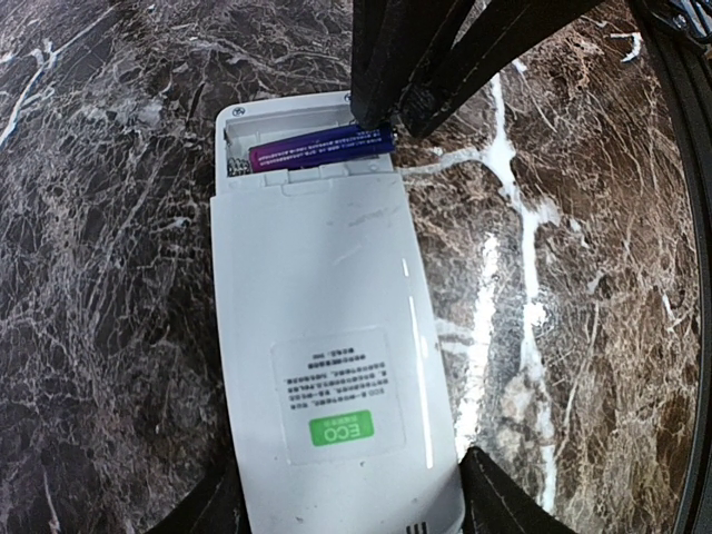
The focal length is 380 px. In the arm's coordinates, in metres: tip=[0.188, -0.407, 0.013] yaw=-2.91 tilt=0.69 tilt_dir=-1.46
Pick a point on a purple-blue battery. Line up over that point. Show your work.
Purple-blue battery: at (342, 144)
Where the gripper would land: (355, 470)
Offset right in the image ≈ -0.004 m
Offset up in the image ≈ 0.088 m
Image right, in the arm's axes = (cos(yaw), sin(yaw)) = (cos(-2.91), sin(-2.91)) = (-0.973, -0.230)
Image up, in the arm's axes = (-sin(yaw), cos(yaw)) = (0.230, -0.973)
Move = offset right × image right + offset up × image up = -0.004 × (-0.973, -0.230) + 0.088 × (0.230, -0.973) = (0.024, -0.085) m
New position = tip + move = (0.188, -0.407) + (0.024, -0.085) = (0.212, -0.492) m
Length of the move = √(0.024² + (-0.085)²) = 0.088 m
Lined up to begin with (within 0.02 m)? 0.088 ≥ 0.02, so no
